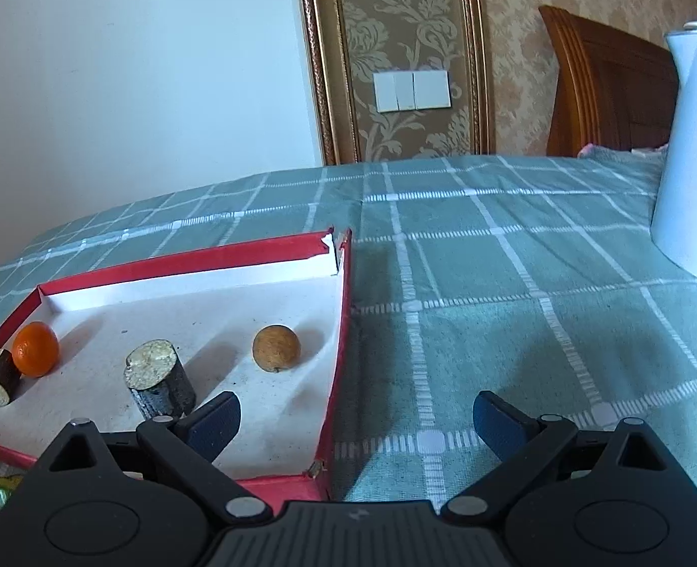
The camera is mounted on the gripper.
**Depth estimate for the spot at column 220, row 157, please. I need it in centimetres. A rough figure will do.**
80 centimetres

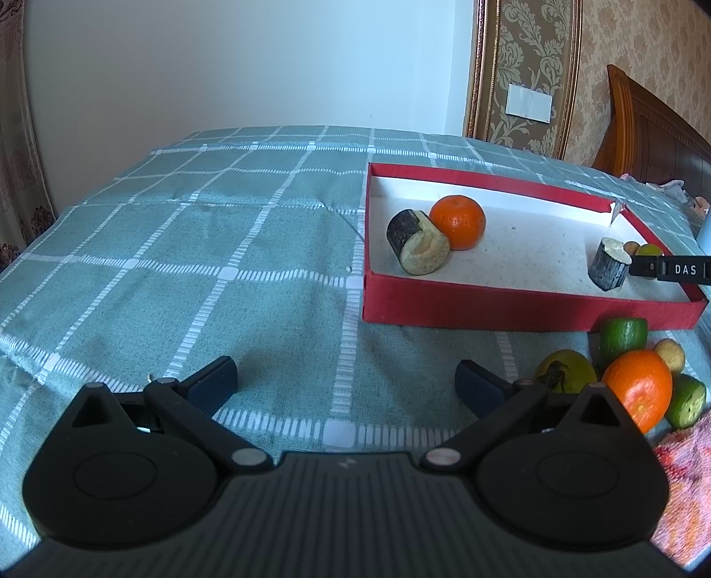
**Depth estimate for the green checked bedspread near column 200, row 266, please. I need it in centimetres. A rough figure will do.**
22 centimetres

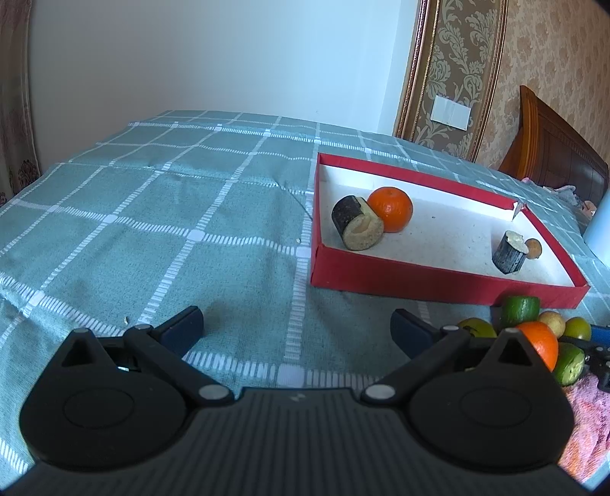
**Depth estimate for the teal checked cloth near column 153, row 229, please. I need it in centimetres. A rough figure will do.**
22 centimetres

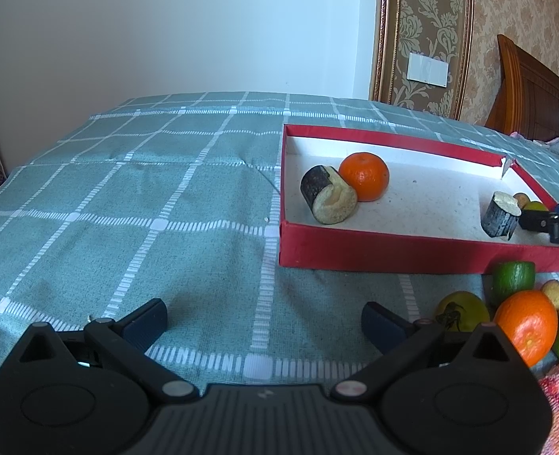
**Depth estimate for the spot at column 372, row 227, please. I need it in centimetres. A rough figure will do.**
22 centimetres

